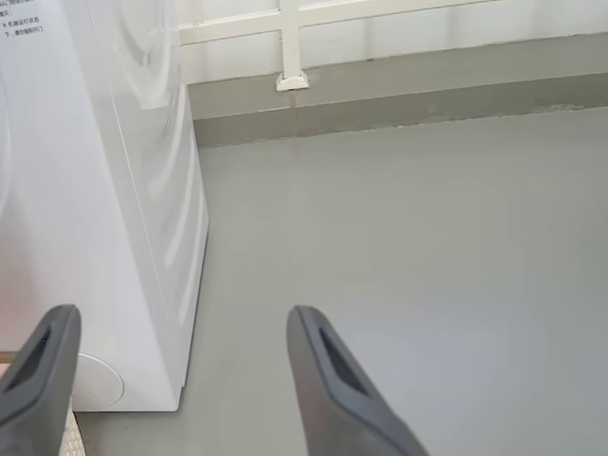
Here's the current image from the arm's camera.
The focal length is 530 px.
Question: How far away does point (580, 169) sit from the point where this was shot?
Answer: 40.3 inches

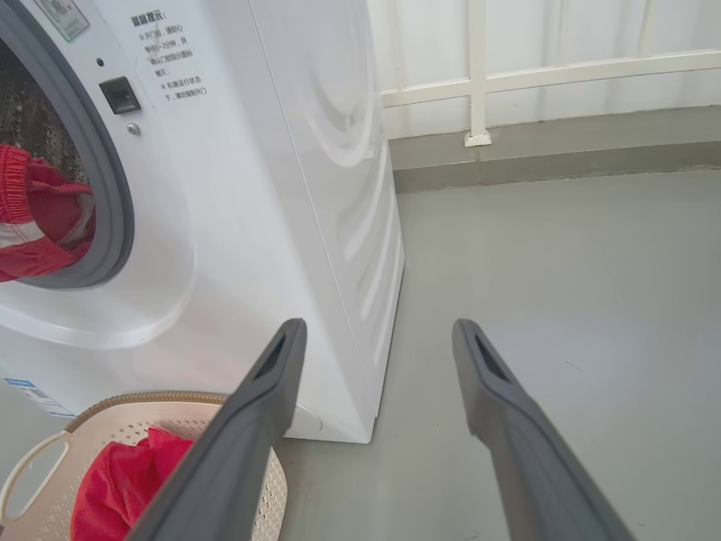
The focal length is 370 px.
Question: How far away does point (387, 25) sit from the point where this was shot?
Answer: 38.1 inches

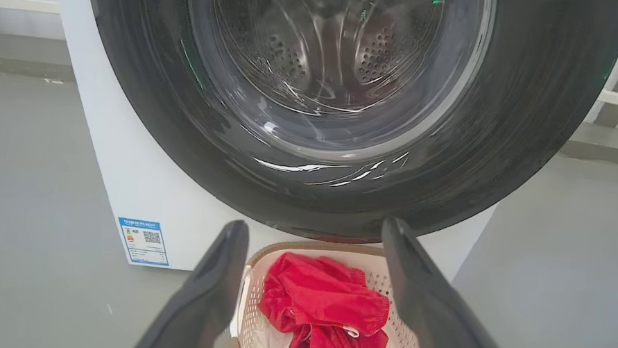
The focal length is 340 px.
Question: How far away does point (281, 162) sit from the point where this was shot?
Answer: 16.9 inches

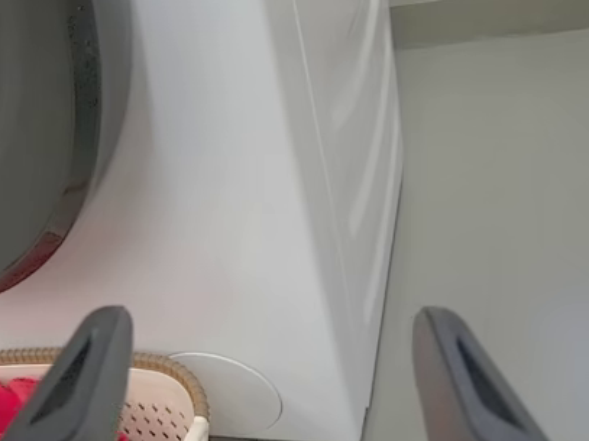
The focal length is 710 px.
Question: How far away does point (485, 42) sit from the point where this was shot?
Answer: 43.3 inches

